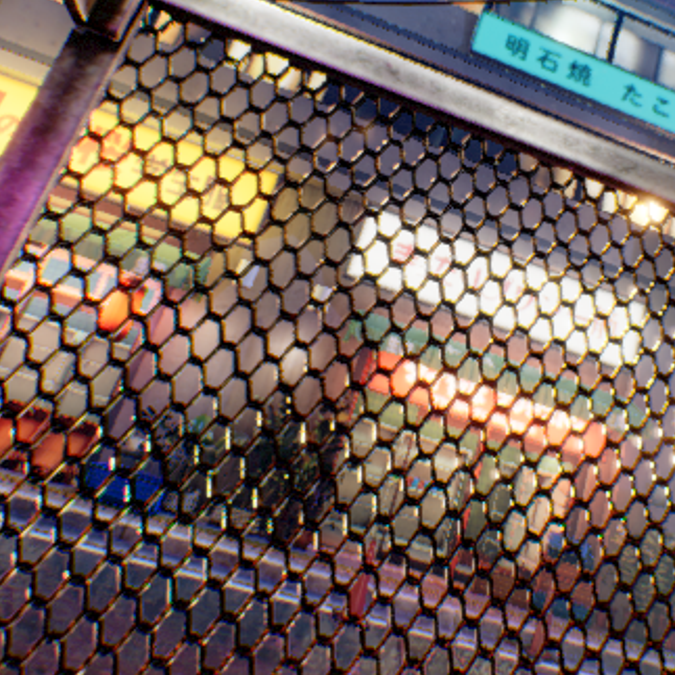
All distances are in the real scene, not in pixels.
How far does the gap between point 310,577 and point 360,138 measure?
684 cm

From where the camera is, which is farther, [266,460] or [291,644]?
[266,460]

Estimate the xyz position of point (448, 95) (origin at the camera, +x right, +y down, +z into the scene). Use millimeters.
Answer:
(186, -410, 1071)

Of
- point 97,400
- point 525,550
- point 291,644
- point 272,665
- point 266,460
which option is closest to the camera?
point 272,665

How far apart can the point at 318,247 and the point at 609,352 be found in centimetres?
551

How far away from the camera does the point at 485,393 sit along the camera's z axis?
37.8 ft

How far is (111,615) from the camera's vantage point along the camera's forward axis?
6372 millimetres

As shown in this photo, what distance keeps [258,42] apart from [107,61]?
22cm

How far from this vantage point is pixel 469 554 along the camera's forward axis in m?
13.4

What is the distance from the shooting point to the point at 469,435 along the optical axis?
14602mm

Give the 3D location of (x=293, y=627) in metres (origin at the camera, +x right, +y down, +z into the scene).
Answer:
(-0.34, 2.75, 7.34)

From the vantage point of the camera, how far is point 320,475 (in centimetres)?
103

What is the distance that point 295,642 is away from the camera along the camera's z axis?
22.7 feet

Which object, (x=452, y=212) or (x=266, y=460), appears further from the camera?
(x=452, y=212)

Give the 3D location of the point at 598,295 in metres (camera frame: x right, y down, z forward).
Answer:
(4.81, -0.74, 11.75)

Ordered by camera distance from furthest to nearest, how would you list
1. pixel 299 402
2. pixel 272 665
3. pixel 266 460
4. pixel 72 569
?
pixel 299 402 → pixel 266 460 → pixel 272 665 → pixel 72 569

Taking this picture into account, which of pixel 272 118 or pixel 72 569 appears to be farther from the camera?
pixel 272 118

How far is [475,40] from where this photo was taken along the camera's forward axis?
464 inches

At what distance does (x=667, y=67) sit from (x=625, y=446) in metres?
8.15

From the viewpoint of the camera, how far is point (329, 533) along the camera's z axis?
12383 millimetres

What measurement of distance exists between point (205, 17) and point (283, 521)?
987cm

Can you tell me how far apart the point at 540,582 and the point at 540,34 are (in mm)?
9756

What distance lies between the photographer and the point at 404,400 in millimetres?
1054
